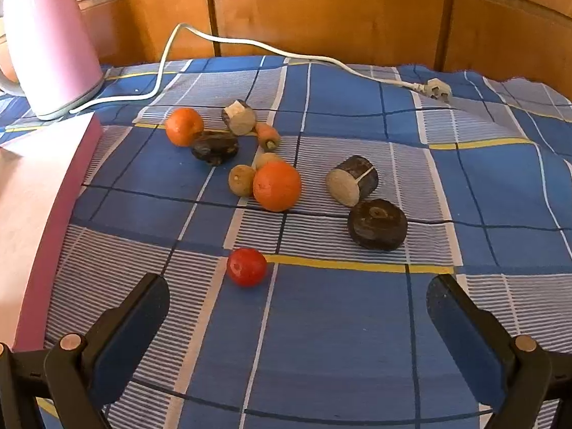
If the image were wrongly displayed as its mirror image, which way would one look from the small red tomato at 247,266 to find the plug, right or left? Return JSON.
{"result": "left"}
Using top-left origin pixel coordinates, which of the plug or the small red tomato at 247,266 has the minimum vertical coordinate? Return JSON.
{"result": "the plug"}
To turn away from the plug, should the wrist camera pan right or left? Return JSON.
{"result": "left"}
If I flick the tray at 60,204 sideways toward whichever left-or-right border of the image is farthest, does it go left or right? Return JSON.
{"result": "right"}
